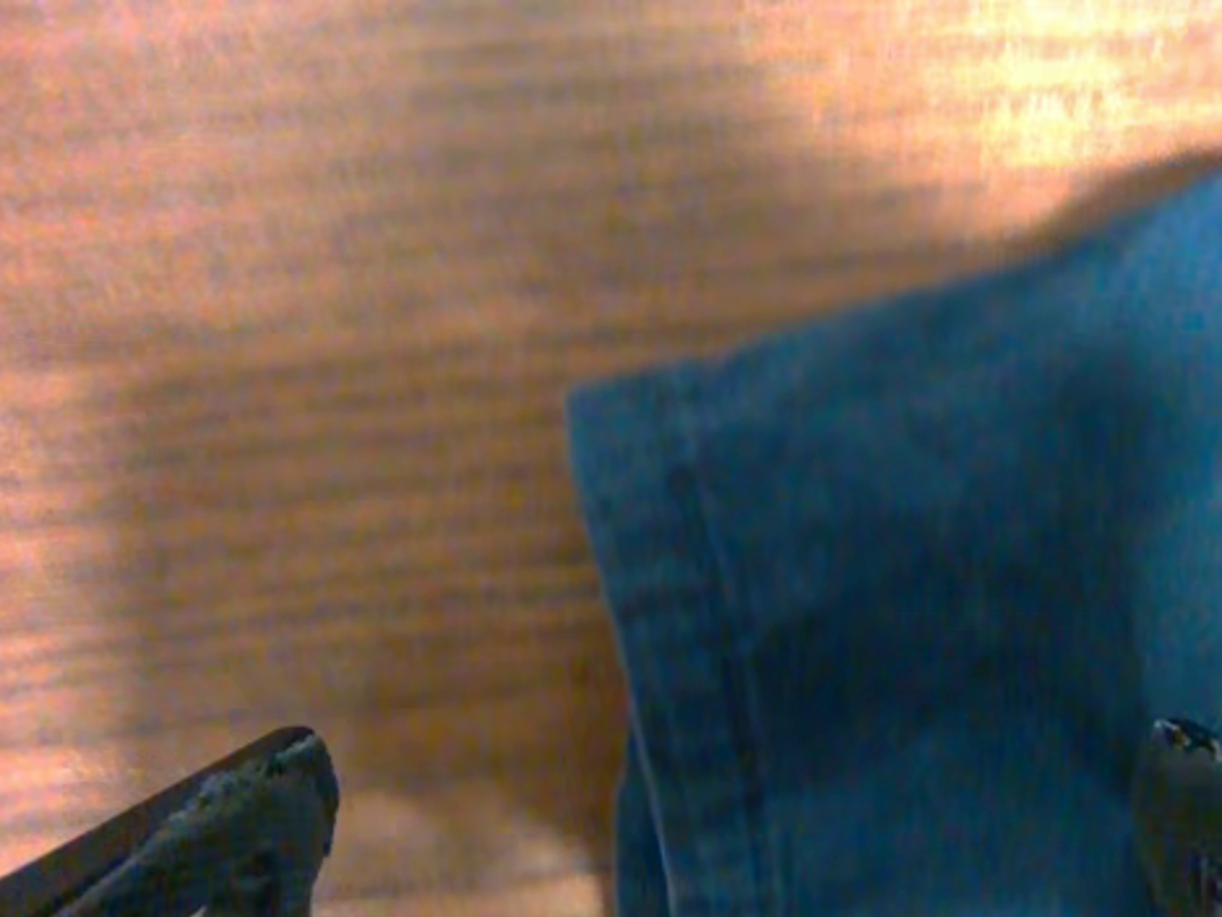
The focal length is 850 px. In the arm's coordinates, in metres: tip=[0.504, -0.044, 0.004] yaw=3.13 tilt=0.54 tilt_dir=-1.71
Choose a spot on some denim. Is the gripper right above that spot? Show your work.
Denim: pixel (1132, 483)
Spot straight below the gripper: (724, 751)
Error right in the picture ≈ 0.053 m
Error up in the picture ≈ 0.033 m
Picture right, in the arm's axes = (cos(yaw), sin(yaw)) = (cos(3.13), sin(3.13)) = (-1.000, 0.012)
Picture up, in the arm's axes = (-sin(yaw), cos(yaw)) = (-0.012, -1.000)
Move = error right × picture right + error up × picture up = 0.053 × (-1.000, 0.012) + 0.033 × (-0.012, -1.000) = (-0.053, -0.032) m
Target = tip + move = (0.504, -0.044) + (-0.053, -0.032) = (0.451, -0.076) m
Length of the move = √((-0.053)² + (-0.032)²) = 0.062 m
Lined up (within 0.02 m)? 0.062 ≥ 0.02, so no
